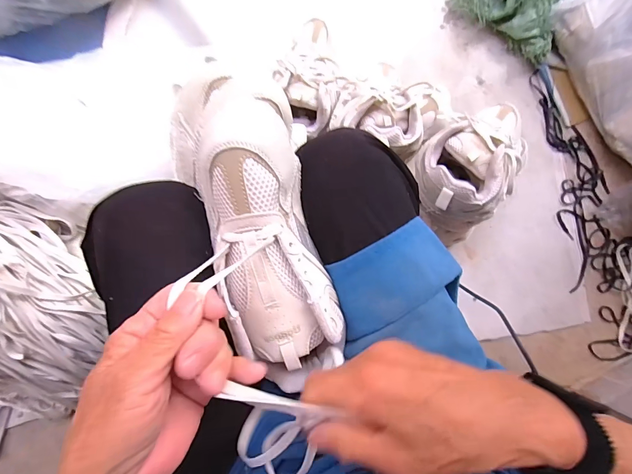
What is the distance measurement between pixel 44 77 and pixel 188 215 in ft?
1.470

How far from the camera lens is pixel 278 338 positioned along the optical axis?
26.6 cm

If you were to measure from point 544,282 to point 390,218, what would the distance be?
0.654 metres

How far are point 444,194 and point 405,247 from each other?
0.685 ft

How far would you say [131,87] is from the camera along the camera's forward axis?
1.815 ft

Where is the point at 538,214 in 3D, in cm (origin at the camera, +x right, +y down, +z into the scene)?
(51.0, -5.2, 78.4)

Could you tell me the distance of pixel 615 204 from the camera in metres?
0.774

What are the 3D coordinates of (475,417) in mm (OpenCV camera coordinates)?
(81, 92, 173)

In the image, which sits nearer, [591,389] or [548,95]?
[591,389]

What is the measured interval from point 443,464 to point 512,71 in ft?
2.996

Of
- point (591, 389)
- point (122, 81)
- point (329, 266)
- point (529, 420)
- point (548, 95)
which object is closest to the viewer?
point (529, 420)

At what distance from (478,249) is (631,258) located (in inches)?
14.78

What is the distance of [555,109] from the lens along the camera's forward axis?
0.811 m

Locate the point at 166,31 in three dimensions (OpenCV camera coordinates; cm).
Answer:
(-31.8, -43.7, 72.3)

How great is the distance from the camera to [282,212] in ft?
0.881

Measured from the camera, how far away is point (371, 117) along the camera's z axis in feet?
1.755

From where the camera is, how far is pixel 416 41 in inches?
30.94

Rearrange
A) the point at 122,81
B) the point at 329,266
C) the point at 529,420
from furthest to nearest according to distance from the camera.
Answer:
the point at 122,81 → the point at 329,266 → the point at 529,420

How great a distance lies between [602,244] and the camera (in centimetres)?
79.1

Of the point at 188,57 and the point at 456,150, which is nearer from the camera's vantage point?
the point at 456,150

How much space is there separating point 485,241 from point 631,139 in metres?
0.387

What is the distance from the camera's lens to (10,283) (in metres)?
0.433

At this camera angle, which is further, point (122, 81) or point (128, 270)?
point (122, 81)
